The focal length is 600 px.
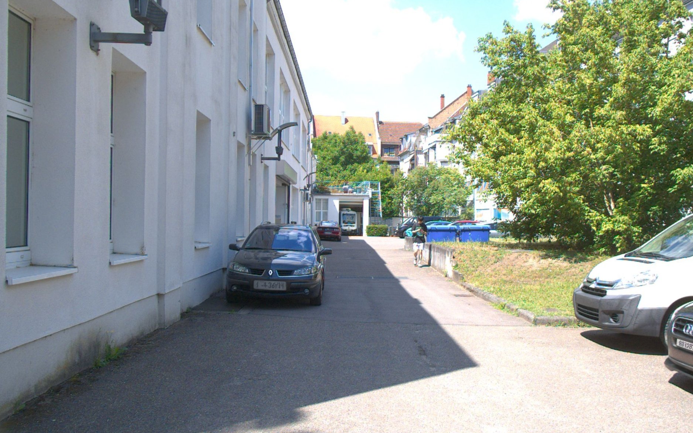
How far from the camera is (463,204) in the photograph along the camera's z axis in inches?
2510

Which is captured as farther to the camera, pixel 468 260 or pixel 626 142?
pixel 468 260

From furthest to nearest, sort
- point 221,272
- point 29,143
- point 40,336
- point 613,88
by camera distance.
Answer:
point 613,88 > point 221,272 > point 29,143 > point 40,336

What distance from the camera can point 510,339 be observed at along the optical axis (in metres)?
8.20

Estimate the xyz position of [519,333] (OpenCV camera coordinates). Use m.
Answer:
(2.55, 1.65, 8.76)

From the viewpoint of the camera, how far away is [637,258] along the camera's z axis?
8.15m

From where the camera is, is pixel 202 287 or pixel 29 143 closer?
pixel 29 143

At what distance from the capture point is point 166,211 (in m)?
8.25

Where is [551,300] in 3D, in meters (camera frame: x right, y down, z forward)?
(3.91, 1.51, 11.30)

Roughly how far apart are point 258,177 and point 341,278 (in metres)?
3.73

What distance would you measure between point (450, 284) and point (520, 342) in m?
7.93

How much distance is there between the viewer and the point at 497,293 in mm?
12844

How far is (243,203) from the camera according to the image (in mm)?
15367

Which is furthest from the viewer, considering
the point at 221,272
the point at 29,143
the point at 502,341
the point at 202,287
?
the point at 221,272

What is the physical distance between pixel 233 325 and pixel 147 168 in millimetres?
2618

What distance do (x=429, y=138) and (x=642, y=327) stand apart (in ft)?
230

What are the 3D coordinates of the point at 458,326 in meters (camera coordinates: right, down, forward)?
(1.75, 1.63, 9.28)

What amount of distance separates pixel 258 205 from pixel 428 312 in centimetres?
820

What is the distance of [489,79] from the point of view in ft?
62.4

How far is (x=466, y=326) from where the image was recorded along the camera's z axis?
9252 millimetres

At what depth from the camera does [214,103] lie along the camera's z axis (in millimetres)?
11546

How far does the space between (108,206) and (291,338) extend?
2.93 metres

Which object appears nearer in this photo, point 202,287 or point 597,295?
point 597,295
